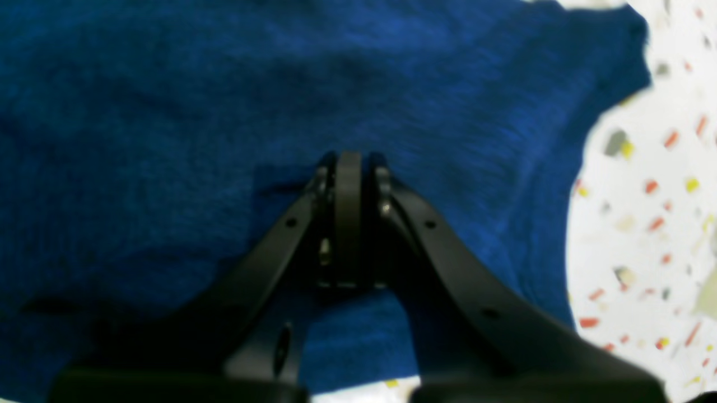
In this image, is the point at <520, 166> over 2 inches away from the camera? yes
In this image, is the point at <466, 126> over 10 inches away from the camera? no
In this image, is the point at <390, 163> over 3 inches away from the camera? yes
